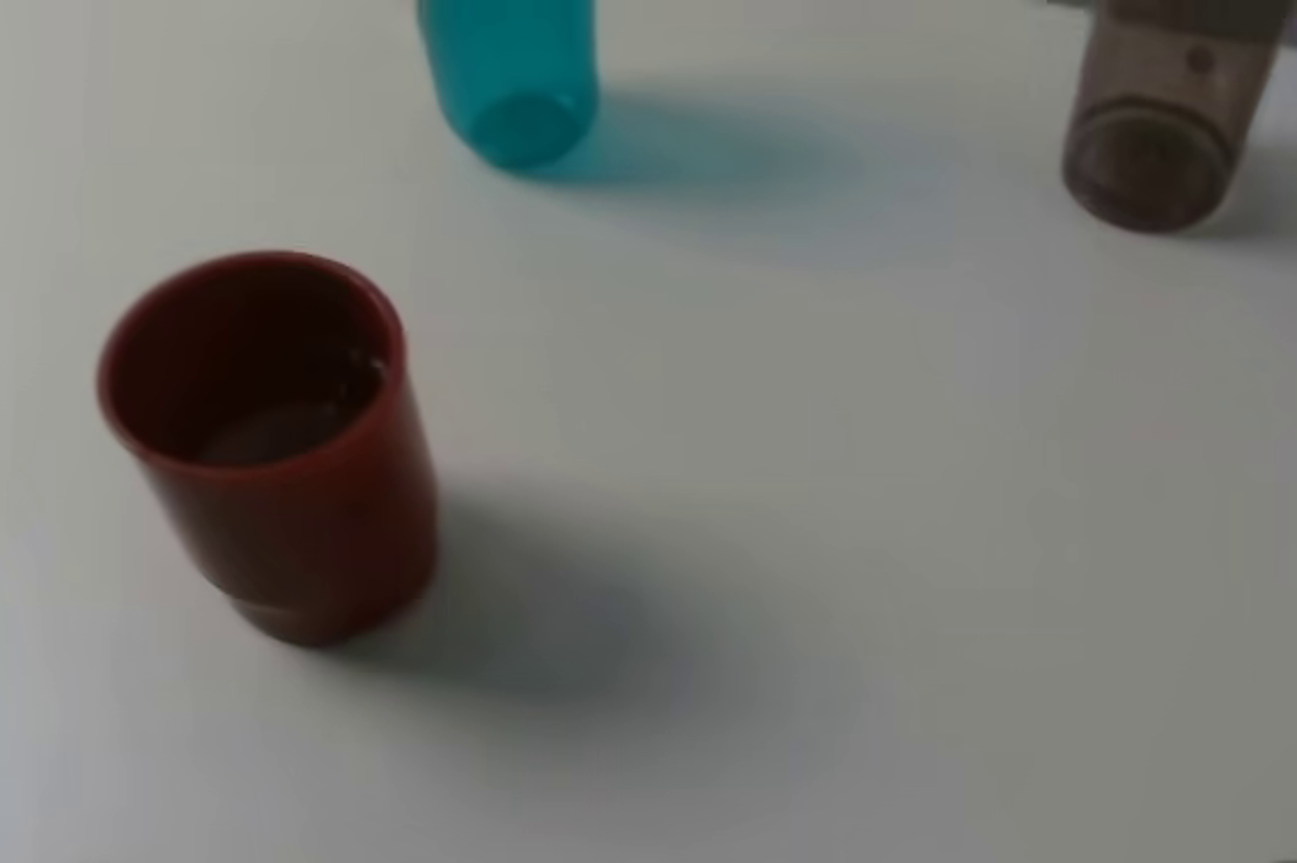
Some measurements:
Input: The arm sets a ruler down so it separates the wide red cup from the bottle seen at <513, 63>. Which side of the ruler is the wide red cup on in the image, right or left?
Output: left
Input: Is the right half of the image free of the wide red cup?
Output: yes
